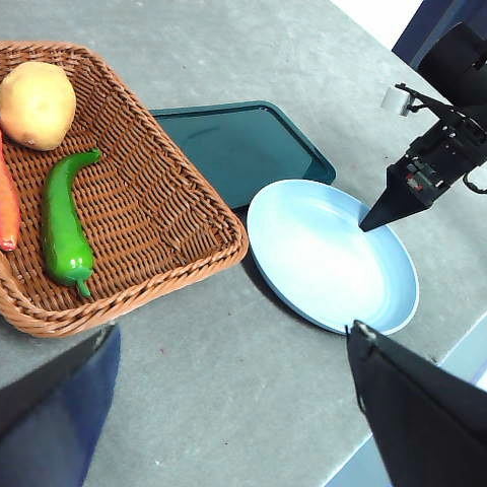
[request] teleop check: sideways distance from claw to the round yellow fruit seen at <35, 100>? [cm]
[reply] Left by 16.7 centimeters.
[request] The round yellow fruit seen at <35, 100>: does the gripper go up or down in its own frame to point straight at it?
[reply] Up.
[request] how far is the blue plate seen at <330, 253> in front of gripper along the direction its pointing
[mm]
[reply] 361 millimeters.
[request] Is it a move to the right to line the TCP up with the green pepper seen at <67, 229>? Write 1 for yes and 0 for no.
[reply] 0
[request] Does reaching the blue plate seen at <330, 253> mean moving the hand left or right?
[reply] Right.
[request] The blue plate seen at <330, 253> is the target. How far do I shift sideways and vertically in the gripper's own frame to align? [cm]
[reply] Right by 10.5 centimeters and down by 11.7 centimeters.
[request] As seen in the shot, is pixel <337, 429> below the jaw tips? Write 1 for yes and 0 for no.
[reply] 1.
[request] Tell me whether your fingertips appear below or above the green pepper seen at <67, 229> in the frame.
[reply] Below.
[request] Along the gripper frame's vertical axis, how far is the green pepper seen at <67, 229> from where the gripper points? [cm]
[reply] Down by 3.9 centimeters.
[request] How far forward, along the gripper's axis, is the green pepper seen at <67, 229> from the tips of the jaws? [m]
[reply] 0.212 meters.
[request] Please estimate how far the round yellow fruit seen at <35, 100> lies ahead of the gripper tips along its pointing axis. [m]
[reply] 0.287 meters.
